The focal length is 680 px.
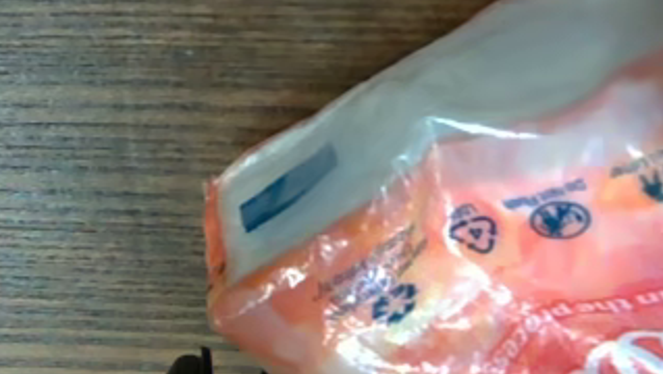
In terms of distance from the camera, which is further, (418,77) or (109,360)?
(109,360)

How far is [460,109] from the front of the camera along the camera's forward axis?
62mm

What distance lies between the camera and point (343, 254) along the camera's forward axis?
0.206ft

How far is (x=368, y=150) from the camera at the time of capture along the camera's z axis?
0.064m

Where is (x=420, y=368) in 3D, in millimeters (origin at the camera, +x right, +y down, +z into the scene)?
(8, 17, 67)

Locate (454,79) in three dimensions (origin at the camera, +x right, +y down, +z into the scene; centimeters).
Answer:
(1.1, -1.0, 6.5)

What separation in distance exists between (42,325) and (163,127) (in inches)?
1.65

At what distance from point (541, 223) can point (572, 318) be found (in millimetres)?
11

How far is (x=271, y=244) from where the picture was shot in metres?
0.065

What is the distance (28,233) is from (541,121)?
0.067 m

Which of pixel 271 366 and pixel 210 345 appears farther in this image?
pixel 210 345

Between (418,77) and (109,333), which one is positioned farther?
(109,333)

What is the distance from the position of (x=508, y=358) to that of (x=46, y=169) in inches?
2.27

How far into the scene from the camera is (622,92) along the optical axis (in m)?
0.056

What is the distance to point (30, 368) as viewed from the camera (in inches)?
4.17

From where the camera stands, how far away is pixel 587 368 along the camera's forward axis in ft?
0.225

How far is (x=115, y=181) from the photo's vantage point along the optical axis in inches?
3.33

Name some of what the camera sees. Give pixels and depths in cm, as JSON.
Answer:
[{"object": "orange-and-white snack packet", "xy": [572, 285], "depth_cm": 6.3}]
